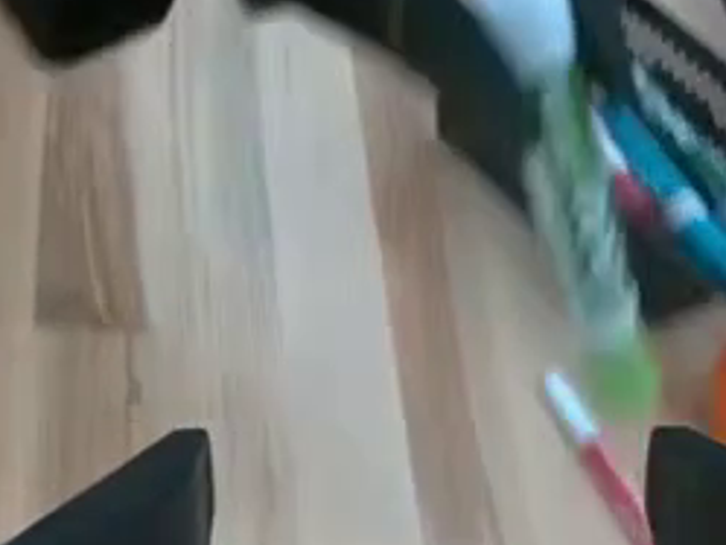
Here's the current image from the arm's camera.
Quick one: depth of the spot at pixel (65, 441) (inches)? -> 12.1 inches
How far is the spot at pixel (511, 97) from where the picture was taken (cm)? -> 18.7 centimetres
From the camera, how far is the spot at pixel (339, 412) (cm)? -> 34.1 centimetres
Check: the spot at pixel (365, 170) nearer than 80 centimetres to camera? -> Yes
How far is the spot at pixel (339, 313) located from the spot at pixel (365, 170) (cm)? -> 7.1 centimetres
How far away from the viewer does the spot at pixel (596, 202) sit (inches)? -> 8.0 inches
